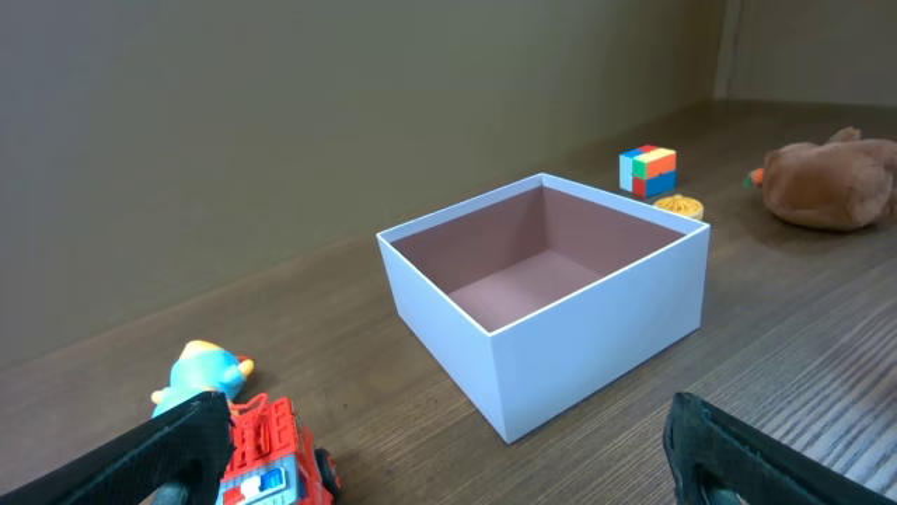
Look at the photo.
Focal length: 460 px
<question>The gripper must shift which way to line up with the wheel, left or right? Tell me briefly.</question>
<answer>I'd say left.</answer>
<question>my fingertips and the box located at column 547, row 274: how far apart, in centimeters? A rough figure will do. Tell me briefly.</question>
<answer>38 centimeters from the fingertips.</answer>
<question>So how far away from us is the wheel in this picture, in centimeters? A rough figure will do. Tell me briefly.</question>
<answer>Roughly 28 centimeters.</answer>
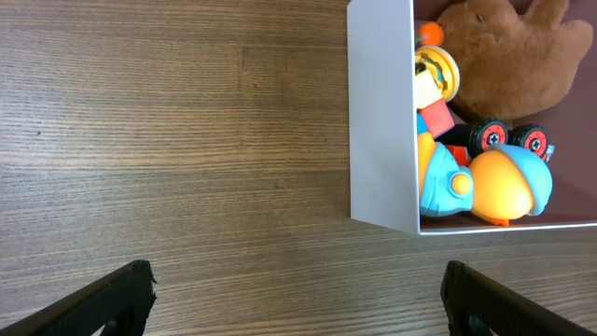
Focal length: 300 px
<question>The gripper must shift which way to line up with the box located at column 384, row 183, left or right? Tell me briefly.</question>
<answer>I'd say right.</answer>
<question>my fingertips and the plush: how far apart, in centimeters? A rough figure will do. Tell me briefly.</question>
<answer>24 centimeters from the fingertips.</answer>
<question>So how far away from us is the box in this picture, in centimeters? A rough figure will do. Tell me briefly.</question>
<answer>Roughly 20 centimeters.</answer>
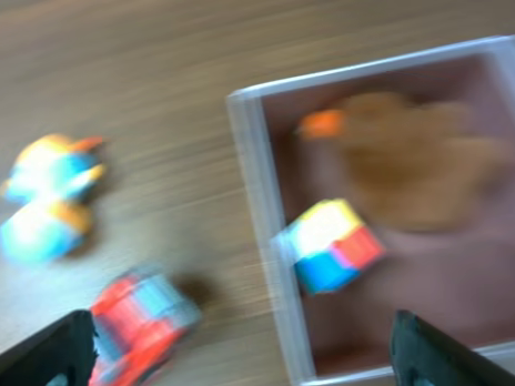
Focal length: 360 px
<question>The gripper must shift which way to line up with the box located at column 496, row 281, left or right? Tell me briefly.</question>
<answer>I'd say right.</answer>
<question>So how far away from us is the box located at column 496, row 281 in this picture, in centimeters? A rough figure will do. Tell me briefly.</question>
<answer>Roughly 28 centimeters.</answer>
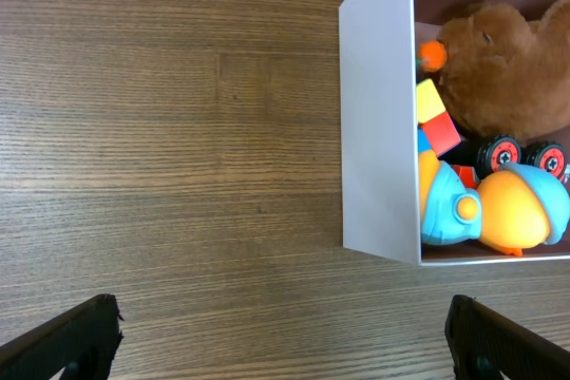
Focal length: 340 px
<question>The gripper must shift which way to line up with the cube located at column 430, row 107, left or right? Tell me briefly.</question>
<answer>I'd say right.</answer>
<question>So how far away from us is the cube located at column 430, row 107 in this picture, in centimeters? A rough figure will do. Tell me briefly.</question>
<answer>Roughly 23 centimeters.</answer>
